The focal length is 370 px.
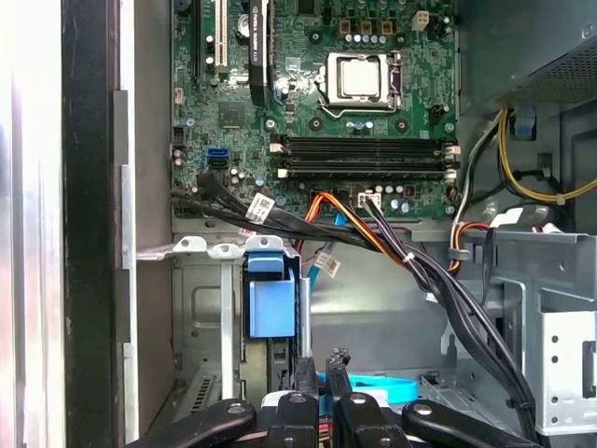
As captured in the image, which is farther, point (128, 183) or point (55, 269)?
point (55, 269)

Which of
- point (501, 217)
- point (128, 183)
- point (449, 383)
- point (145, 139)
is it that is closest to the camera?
point (128, 183)

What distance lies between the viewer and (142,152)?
0.754 feet

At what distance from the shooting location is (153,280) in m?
0.265

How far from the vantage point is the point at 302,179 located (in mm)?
313

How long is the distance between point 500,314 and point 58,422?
40.7cm

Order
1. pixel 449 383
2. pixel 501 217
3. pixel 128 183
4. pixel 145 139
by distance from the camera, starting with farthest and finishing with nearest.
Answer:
pixel 449 383, pixel 501 217, pixel 145 139, pixel 128 183

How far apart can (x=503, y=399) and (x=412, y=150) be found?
0.679 feet

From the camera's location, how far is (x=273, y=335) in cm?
17.5

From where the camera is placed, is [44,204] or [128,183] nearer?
[128,183]

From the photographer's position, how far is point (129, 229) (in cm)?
15.9

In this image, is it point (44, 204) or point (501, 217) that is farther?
point (44, 204)

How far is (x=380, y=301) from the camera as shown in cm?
34.3

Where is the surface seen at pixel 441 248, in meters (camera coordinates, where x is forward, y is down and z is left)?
(0.338, 0.019, -0.132)

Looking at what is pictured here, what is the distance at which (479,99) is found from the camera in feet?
1.010

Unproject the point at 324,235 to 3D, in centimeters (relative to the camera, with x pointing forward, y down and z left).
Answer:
(25.8, 0.5, -1.8)

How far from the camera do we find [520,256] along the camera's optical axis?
24.6 centimetres

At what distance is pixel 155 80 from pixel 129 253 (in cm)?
16.1

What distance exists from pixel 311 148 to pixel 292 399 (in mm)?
227

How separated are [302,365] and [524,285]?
0.171 m

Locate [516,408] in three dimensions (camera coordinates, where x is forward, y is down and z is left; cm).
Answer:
(21.2, 10.5, -12.7)

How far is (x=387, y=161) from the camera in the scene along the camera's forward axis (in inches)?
12.47

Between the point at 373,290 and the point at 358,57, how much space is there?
208 millimetres
